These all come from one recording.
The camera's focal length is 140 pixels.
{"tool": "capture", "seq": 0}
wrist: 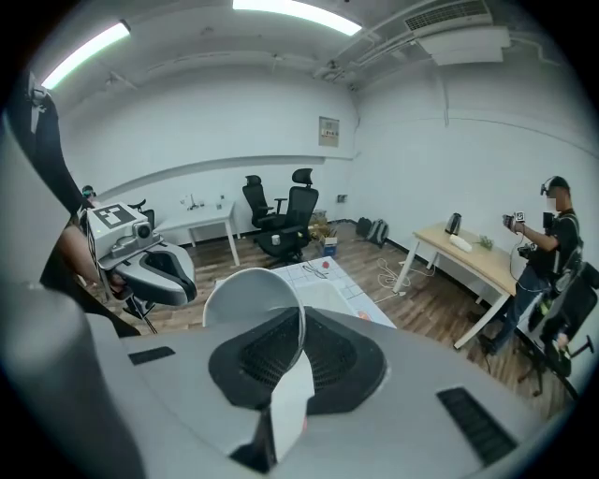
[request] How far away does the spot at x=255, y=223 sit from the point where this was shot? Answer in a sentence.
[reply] The estimated depth of the spot at x=255, y=223 from the camera is 7 ft.
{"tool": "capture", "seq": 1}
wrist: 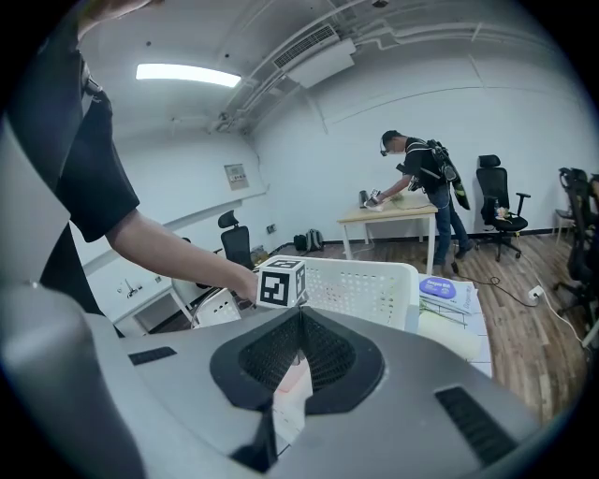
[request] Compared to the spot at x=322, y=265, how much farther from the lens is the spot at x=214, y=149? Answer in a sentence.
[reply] With the spot at x=322, y=265 set to zero depth, the spot at x=214, y=149 sits at 7 ft.
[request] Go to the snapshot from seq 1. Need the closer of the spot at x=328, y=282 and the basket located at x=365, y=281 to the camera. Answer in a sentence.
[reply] Comparing the spot at x=328, y=282 with the basket located at x=365, y=281, the nearer to the camera is the basket located at x=365, y=281.
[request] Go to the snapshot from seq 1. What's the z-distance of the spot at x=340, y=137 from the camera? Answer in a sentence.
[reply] The distance between the lens and the spot at x=340, y=137 is 6 ft.
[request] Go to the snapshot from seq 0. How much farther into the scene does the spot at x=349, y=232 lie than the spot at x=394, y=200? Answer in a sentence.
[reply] Along the optical axis, the spot at x=349, y=232 is offset behind the spot at x=394, y=200 by 2 ft.
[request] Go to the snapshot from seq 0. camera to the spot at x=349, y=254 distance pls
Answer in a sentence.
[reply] The camera depth at the spot at x=349, y=254 is 7 ft.
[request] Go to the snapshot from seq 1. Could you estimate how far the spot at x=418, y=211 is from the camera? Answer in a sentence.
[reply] Seen from the camera, the spot at x=418, y=211 lies at a depth of 3 ft.
